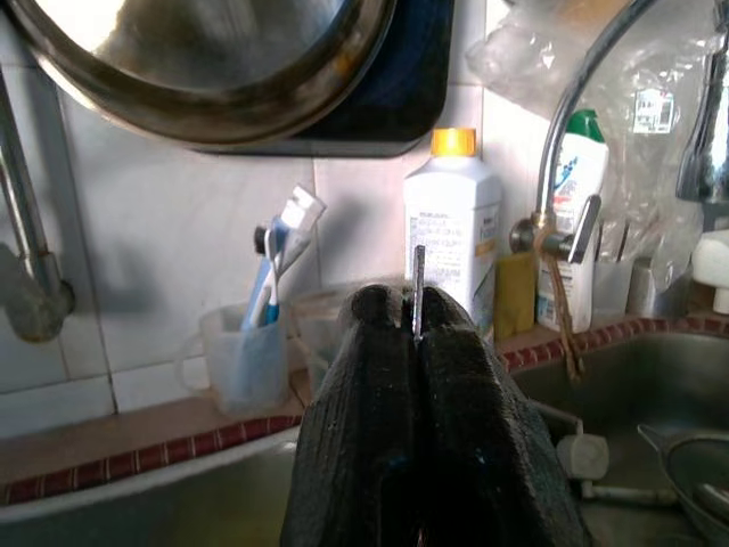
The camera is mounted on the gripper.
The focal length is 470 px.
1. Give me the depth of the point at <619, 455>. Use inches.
20.0 in
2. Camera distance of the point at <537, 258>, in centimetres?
52.0 cm
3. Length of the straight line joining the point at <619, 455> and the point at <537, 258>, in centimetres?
23.9 cm
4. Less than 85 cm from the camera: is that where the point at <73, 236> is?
yes
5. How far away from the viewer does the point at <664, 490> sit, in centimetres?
47.2 cm
